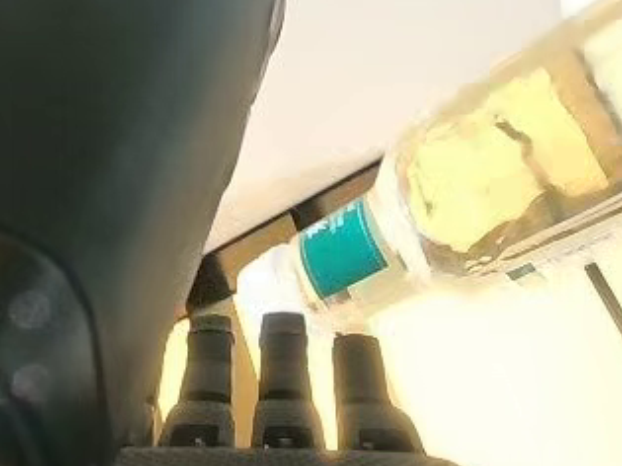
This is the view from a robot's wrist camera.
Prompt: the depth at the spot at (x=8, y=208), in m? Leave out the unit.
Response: 0.051

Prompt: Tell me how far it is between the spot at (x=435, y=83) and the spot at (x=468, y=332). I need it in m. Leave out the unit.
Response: 0.272

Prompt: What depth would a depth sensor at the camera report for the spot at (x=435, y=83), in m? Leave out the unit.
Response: 0.576

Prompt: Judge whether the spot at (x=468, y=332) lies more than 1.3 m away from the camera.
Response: No

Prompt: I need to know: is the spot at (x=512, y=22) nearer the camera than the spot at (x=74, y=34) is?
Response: No

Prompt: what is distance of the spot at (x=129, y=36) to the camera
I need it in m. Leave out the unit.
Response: 0.065

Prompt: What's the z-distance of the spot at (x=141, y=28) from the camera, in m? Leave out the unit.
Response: 0.066

